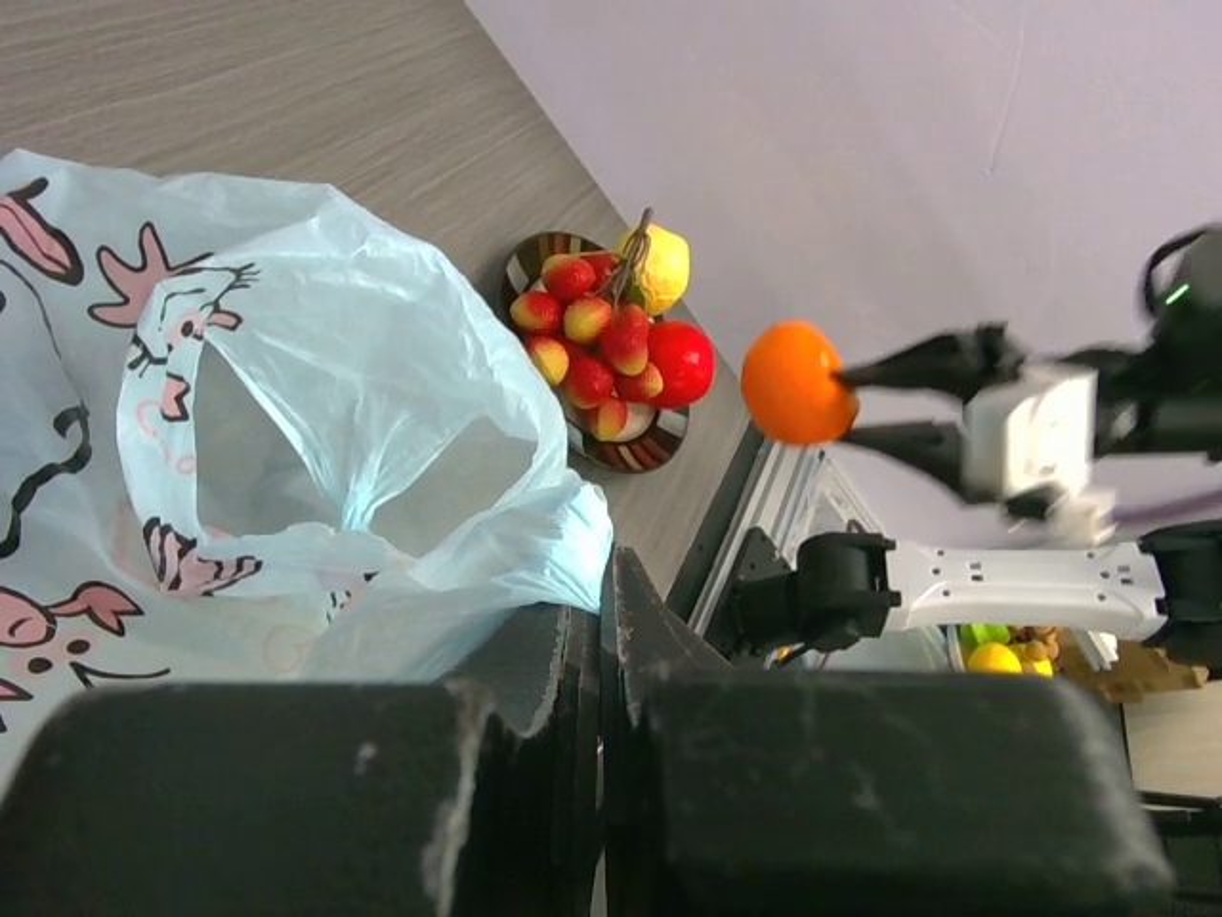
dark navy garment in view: NO
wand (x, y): wand not visible
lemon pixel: <657, 262>
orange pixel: <797, 384>
